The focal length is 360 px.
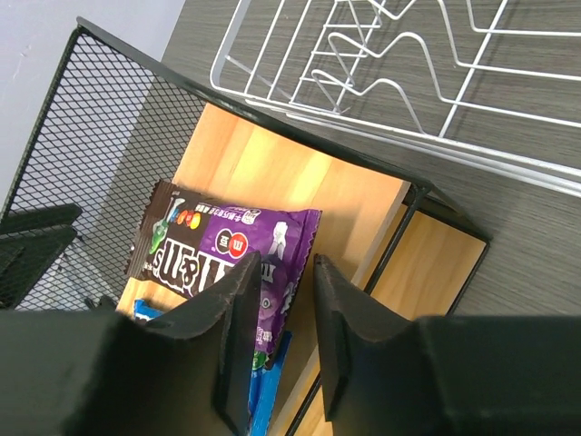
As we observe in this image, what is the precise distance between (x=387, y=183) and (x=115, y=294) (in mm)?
561

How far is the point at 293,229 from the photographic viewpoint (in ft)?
0.474

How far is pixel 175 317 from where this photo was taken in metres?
0.078

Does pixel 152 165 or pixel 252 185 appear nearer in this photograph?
pixel 252 185

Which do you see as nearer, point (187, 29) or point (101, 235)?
point (187, 29)

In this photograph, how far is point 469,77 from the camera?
0.286 metres

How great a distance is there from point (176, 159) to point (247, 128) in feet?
1.204

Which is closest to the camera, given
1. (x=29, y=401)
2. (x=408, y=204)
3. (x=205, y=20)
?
(x=29, y=401)

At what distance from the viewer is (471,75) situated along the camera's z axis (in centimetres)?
28.7

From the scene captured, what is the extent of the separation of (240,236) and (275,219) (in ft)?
0.066

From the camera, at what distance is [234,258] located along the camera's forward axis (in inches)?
6.28

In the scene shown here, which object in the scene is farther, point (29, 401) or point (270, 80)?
point (270, 80)

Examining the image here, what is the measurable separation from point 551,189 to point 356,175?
180 millimetres

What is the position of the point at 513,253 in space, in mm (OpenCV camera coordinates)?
(159, 26, 253)

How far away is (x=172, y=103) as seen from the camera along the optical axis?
1.892 ft

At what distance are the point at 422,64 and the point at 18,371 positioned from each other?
0.356 m

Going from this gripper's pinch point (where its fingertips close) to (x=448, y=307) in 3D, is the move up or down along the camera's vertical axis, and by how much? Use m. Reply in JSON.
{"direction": "down", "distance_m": 0.049}

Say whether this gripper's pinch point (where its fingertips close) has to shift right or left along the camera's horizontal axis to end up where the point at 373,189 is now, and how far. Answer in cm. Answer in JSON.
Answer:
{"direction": "right", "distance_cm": 3.6}

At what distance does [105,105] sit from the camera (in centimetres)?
65.5

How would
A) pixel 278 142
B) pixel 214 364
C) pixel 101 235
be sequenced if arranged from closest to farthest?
pixel 214 364 < pixel 278 142 < pixel 101 235

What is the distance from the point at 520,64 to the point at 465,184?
9.9cm

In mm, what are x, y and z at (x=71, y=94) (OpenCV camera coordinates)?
(-382, -214, 609)

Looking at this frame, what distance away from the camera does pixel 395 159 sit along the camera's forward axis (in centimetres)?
32.2

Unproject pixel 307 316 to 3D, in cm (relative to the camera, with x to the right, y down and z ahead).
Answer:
(0.6, 4.2, 15.0)

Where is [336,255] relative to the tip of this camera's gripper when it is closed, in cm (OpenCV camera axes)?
(2.1, -0.2, 0.0)

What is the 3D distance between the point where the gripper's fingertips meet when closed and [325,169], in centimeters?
4.6

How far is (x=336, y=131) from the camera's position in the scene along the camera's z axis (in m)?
0.366
